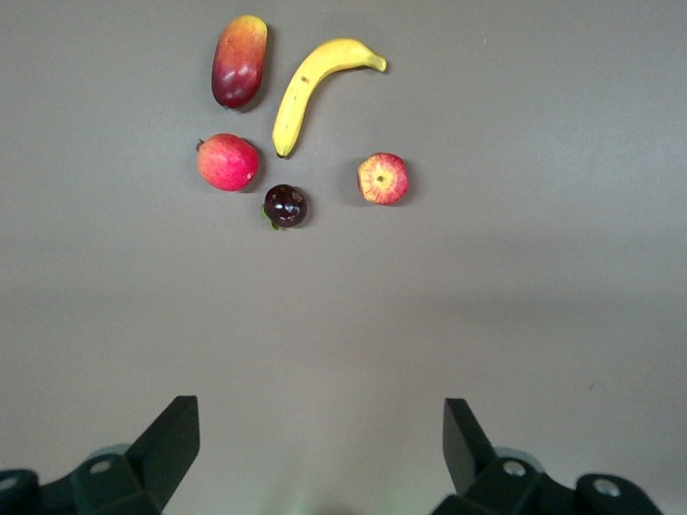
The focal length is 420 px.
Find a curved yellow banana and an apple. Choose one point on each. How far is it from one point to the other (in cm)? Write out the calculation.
Curved yellow banana: pixel (311, 84), depth ≈ 55.2 cm
Apple: pixel (383, 177), depth ≈ 53.9 cm
Offset across the image ≈ 15.9 cm
Depth offset = 55.2 - 53.9 = 1.3 cm
Total distance = √(offset across the image² + depth offset²) = √(15.9² + 1.3²) = 16.0 cm
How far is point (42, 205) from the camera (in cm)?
64.7
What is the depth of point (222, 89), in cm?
55.3
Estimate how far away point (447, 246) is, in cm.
60.9
